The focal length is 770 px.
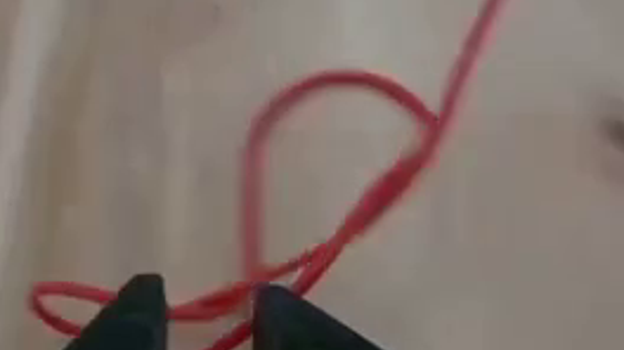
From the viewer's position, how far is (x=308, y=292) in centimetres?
13.7

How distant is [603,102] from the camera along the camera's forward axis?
0.150 metres

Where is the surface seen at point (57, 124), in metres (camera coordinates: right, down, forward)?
(-0.061, -0.012, 0.178)

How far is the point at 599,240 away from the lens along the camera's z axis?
0.133 metres

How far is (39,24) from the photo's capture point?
207 millimetres

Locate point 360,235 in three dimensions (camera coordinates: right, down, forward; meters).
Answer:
(0.008, 0.011, 0.142)

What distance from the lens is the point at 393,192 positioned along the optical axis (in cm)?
14.6

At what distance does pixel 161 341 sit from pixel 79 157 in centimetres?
9.5

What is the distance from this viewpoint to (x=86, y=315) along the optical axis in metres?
0.142

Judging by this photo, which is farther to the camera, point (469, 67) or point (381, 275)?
point (469, 67)

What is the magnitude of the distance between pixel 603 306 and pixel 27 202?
0.114 m

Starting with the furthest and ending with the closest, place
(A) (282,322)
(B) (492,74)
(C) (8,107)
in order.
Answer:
(C) (8,107)
(B) (492,74)
(A) (282,322)

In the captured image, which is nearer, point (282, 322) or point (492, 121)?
point (282, 322)

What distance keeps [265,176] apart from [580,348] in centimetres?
6.3

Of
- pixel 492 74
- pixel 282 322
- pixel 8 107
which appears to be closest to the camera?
pixel 282 322

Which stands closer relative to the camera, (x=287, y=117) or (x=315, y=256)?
(x=315, y=256)

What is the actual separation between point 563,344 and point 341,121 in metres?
0.060

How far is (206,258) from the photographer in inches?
5.71

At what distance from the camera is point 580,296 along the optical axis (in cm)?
12.8

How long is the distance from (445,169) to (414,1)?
0.158 feet

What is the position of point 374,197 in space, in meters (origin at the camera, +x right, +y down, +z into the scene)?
(0.011, 0.004, 0.146)

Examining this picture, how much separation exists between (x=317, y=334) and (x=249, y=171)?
0.237 ft

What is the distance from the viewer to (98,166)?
16.6 cm
